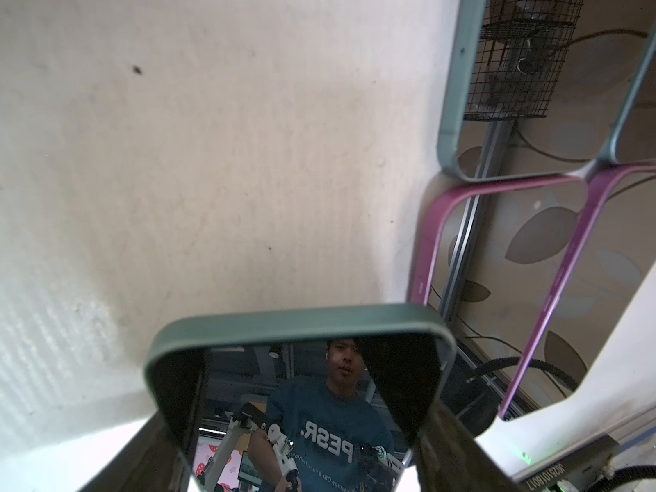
Input: If I'm looking through this camera, how far away is the point at x=57, y=181 (centimetres)?
Output: 5.6 centimeters.
Input: Tell me the distance from the camera to the point at x=380, y=93. Give it in centimetres.
Output: 7.8 centimeters.
Input: What depth does the camera see the point at x=27, y=263 at (centimetres)?
Output: 6.0 centimeters.
Input: Guess how far the point at x=468, y=103 is from the lens. Give it in centimetres.
Output: 8.3 centimeters.
Input: Estimate the camera's range to the point at x=576, y=314. Give it in centimetres.
Output: 15.9 centimeters.
Input: How far away from the viewer does the point at x=441, y=260 sit (centimetres)?
Output: 10.6 centimeters.
Input: Could you tell me how far apart the point at x=27, y=263 and the point at x=380, y=93 really are (centimetres)?
Output: 9.9 centimeters.
